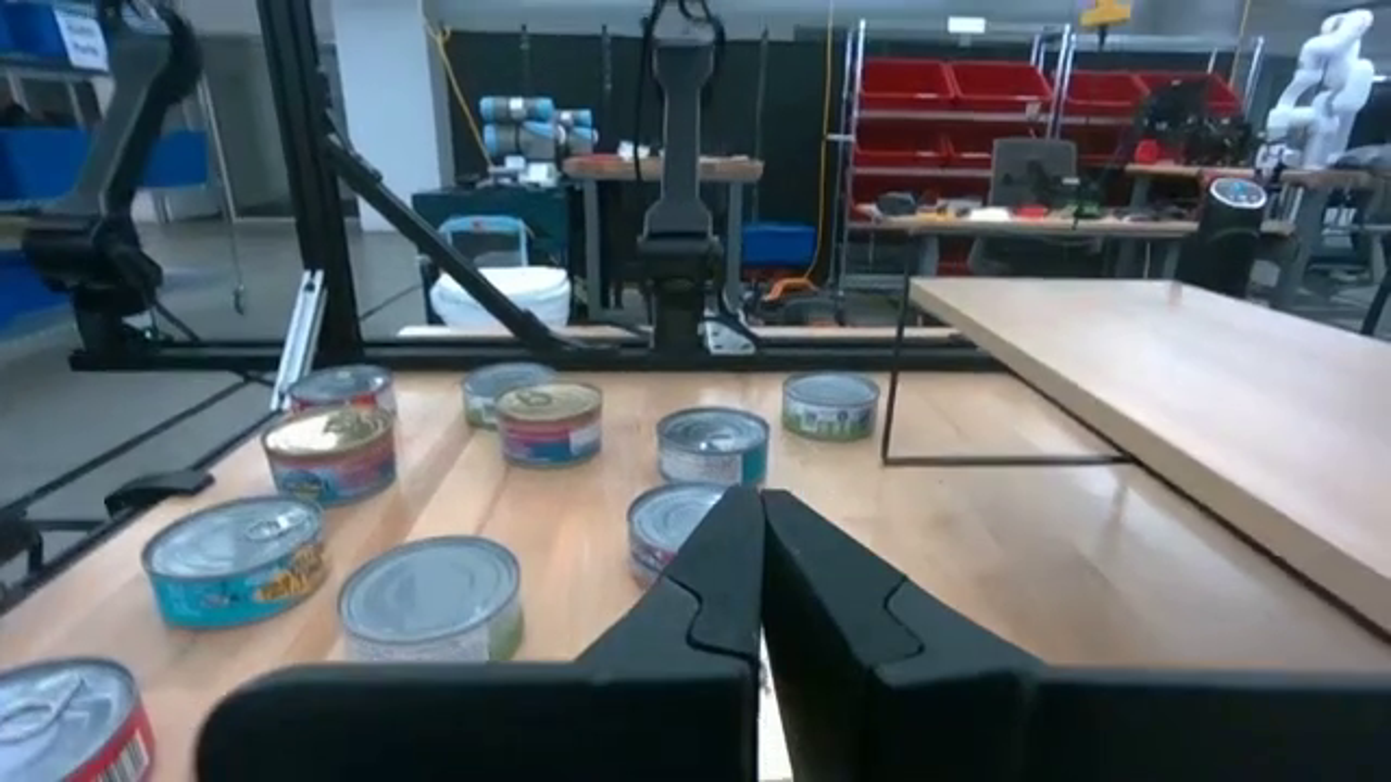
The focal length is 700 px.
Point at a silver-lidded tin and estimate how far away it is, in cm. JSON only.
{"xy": [427, 600], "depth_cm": 33.8}
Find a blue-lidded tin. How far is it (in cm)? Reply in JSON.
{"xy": [233, 561], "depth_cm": 36.4}
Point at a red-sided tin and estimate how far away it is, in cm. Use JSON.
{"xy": [74, 720], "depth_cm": 26.6}
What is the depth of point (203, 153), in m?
4.271
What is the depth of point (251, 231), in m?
4.926
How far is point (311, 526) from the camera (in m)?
0.395
